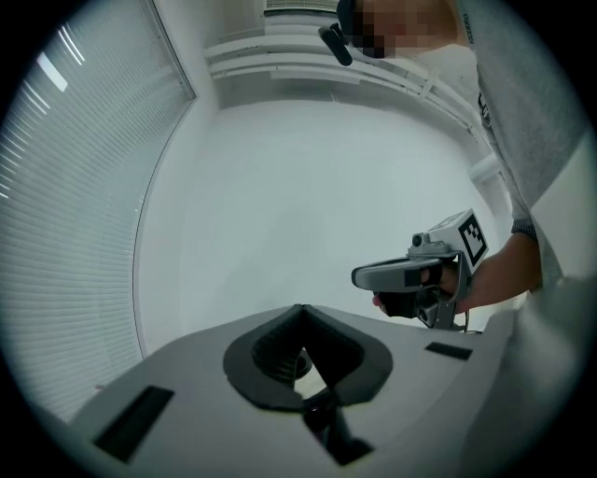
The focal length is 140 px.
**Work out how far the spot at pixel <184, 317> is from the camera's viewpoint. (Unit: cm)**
58.7

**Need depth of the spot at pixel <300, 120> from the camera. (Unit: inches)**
36.2

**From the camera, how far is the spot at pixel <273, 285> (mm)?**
656

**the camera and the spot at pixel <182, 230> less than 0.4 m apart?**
No

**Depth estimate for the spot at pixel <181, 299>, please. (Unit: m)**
0.610

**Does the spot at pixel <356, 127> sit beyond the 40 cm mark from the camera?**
Yes

